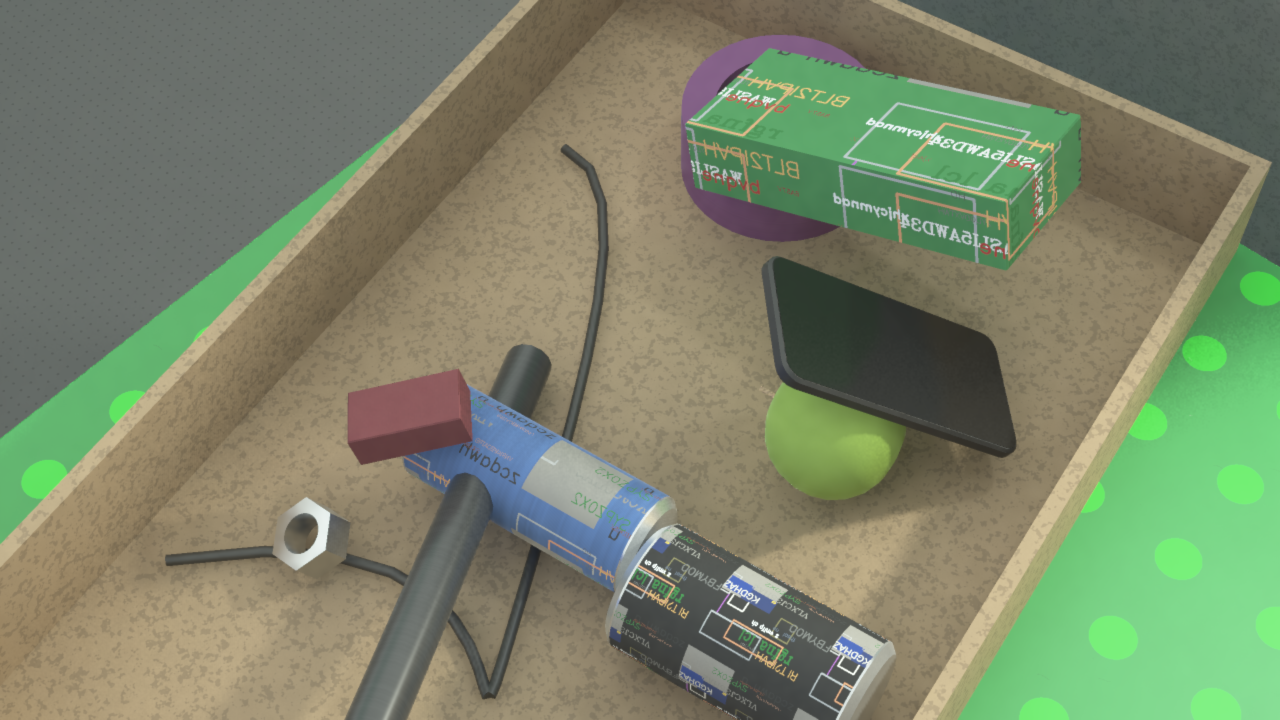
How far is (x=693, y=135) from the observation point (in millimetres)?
978

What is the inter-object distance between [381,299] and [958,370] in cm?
31.5

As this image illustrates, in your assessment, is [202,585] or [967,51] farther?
[967,51]

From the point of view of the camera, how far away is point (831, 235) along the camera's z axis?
1050 mm

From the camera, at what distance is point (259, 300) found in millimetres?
944

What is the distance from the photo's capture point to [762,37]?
3.515ft

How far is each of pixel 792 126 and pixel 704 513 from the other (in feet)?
0.661

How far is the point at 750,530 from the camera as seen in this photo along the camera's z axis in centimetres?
94.3

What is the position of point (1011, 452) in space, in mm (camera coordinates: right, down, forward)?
(185, 46, 938)

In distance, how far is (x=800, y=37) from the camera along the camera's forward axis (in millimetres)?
1071

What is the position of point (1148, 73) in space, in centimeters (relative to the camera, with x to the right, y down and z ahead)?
(37.0, -20.8, 137.0)

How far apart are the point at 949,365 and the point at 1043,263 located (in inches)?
5.12

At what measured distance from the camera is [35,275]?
6.842 feet

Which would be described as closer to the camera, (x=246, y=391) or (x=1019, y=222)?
(x=1019, y=222)

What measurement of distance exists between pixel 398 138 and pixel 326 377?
0.435ft

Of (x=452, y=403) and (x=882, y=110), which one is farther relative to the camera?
(x=882, y=110)

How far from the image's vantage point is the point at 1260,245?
1.403 metres
